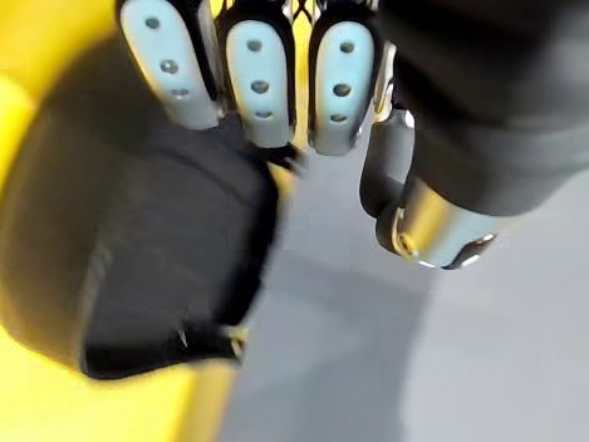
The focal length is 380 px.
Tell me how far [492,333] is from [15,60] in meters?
0.77

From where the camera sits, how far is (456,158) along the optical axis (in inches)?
2.67

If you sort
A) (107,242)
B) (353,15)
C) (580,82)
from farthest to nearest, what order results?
(107,242), (353,15), (580,82)

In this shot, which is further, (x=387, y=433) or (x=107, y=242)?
(x=387, y=433)

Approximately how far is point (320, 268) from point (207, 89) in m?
0.67

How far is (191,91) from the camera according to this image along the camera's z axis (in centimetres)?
9.8

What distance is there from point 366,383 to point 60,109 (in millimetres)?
695

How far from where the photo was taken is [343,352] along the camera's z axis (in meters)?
0.72

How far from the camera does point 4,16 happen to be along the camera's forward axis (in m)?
0.17

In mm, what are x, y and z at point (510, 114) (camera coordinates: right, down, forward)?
(32, -16, 54)

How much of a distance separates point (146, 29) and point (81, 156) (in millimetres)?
76

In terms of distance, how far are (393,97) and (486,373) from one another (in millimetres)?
728

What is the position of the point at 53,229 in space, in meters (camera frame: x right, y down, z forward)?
(-0.082, 0.002, 0.137)

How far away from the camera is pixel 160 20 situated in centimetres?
8.0

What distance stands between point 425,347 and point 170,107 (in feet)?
2.35

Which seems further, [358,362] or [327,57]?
[358,362]

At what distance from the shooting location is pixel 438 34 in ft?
0.18

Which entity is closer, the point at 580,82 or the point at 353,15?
the point at 580,82

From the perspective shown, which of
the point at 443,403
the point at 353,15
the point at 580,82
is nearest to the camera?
the point at 580,82

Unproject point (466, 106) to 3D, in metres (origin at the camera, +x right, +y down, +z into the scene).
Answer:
(0.028, -0.018, 0.058)

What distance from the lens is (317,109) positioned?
0.332ft

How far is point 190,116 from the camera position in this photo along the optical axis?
10.6 cm

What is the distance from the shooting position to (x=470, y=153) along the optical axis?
0.06 meters
